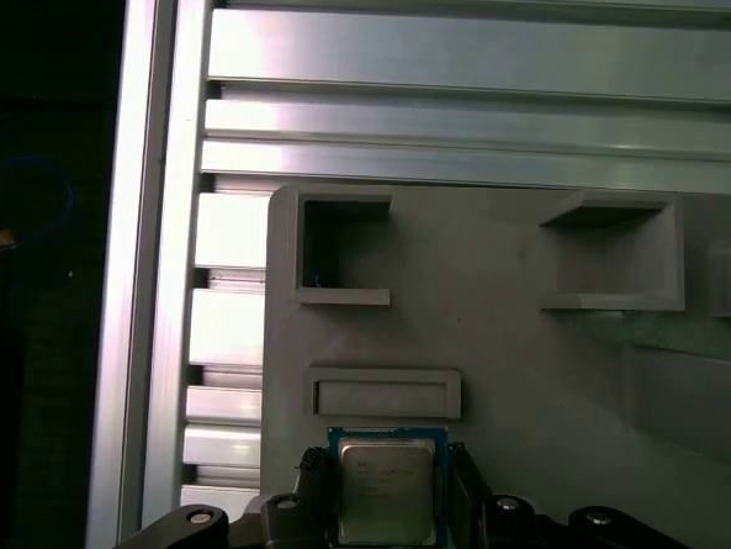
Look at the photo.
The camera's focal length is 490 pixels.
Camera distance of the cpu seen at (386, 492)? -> 14.3 cm
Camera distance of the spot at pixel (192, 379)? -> 20.1 cm
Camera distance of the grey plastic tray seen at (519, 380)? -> 19.1 cm
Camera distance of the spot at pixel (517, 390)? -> 19.0 cm
